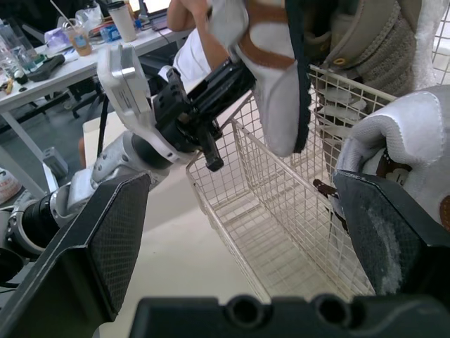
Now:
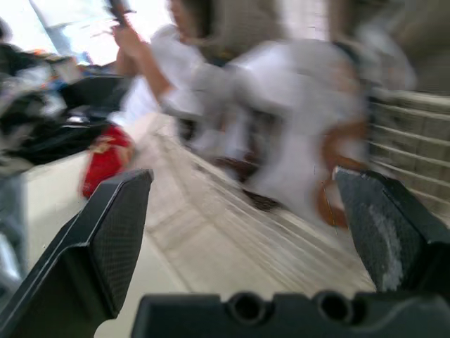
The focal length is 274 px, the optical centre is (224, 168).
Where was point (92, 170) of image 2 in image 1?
hidden
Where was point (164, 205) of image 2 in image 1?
[225, 184]
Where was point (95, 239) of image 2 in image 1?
on the gripper
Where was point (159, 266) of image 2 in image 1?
[221, 247]
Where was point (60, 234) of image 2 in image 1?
on the gripper
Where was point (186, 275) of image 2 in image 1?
[248, 262]
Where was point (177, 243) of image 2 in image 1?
[239, 227]
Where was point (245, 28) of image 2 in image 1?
[380, 37]
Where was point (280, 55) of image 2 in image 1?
out of view
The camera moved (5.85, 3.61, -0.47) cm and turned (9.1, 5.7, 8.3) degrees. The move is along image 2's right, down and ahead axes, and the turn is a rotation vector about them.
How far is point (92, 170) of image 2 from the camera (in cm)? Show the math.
Same point in image 1: hidden, so can't triangulate
Depth ≈ 47.1 cm
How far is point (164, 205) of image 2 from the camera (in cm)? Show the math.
Same point in image 1: (225, 184)
Lens distortion: small
Without the rotation = (225, 184) rotated by (-9.1, -5.7, -8.3) degrees = (203, 230)
Disparity in x = 203 - 164 = 39 px
Pixels from centre = 203 - 224 = -21 px
Depth = (focal length * move right - pixels from centre * move ahead) / disparity = (274 * 5.85 - (-21) * (-0.47)) / 39 = (1602.9 - 9.87) / 39 = 1593.03 / 39 = 40.8 cm
